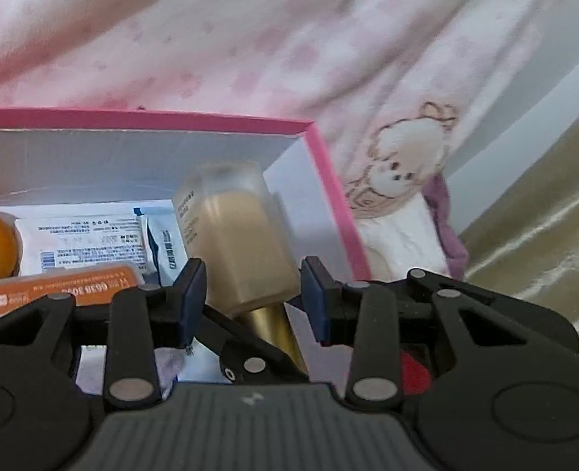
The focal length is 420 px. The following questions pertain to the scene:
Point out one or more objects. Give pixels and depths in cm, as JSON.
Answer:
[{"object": "gold cap", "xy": [274, 330], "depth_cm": 15.5}, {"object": "orange-lidded case", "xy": [78, 280], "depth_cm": 18.8}, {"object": "foundation bottle", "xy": [241, 247], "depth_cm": 15.9}, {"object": "pink-rimmed white box", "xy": [324, 173], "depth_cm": 24.0}]

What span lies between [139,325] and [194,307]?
0.035 m

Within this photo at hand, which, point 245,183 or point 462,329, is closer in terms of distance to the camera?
point 462,329

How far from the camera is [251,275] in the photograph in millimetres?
156

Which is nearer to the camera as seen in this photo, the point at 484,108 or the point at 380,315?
the point at 380,315

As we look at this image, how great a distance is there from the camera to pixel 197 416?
0.191ft

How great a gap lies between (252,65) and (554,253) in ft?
1.985

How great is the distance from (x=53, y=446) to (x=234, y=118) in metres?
0.189

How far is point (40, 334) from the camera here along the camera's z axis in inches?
2.90

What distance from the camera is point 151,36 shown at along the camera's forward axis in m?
0.192

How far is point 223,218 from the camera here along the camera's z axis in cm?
16.2

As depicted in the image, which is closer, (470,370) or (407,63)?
(470,370)

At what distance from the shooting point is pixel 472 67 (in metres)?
0.283

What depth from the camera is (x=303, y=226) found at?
0.258 m

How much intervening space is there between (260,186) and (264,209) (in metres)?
0.012

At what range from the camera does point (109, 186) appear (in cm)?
23.1

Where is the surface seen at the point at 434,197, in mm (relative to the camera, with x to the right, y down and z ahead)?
(165, -40, 451)

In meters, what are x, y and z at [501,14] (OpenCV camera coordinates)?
(0.167, -0.160, 0.254)
